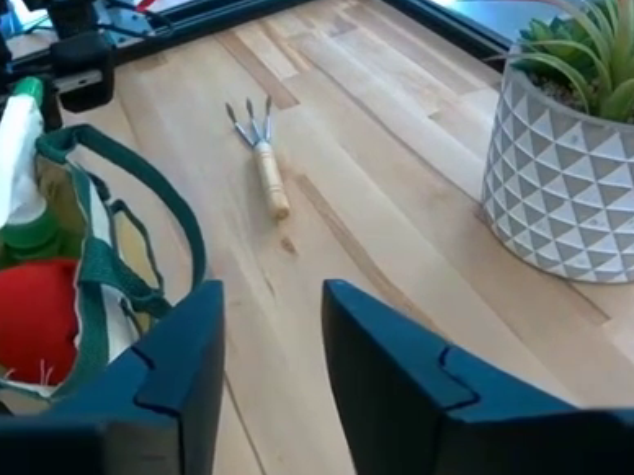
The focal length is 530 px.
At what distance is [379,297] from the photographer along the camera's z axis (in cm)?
37.4

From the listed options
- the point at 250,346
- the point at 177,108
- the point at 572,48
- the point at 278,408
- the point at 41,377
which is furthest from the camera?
the point at 177,108

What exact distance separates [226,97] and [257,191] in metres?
0.15

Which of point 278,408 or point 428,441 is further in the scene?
point 278,408

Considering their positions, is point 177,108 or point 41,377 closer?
point 41,377

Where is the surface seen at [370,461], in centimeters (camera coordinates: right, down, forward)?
(0.8, 3.4, 8.5)

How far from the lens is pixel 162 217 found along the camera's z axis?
0.43 meters

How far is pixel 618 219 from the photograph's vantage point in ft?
1.07

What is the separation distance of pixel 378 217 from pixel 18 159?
10.37 inches

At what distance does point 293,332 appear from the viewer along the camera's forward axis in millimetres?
358

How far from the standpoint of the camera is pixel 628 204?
31.7 centimetres

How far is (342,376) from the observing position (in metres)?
0.10

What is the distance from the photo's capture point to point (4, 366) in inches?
8.91

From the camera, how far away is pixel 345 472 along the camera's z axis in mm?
299

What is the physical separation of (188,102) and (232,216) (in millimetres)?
184

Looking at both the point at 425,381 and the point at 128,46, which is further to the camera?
the point at 128,46

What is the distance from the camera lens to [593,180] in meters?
0.31

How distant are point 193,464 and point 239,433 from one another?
0.26 metres

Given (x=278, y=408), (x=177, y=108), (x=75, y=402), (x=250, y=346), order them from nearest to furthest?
(x=75, y=402) → (x=278, y=408) → (x=250, y=346) → (x=177, y=108)

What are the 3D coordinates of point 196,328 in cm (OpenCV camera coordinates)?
(-1.8, 1.4, 7.9)

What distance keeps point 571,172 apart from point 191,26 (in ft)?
1.59

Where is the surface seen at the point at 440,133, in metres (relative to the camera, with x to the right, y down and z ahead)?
(0.106, -0.093, 0.487)

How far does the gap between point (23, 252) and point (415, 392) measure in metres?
0.25
